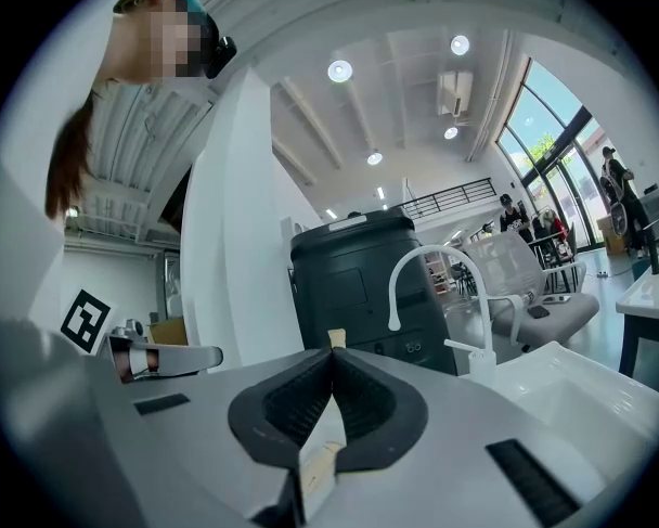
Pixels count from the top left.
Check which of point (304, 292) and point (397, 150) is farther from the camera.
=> Point (397, 150) sits farther back.
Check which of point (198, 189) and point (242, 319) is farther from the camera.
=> Point (198, 189) sits farther back.
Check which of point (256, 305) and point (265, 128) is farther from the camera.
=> Point (265, 128) sits farther back.
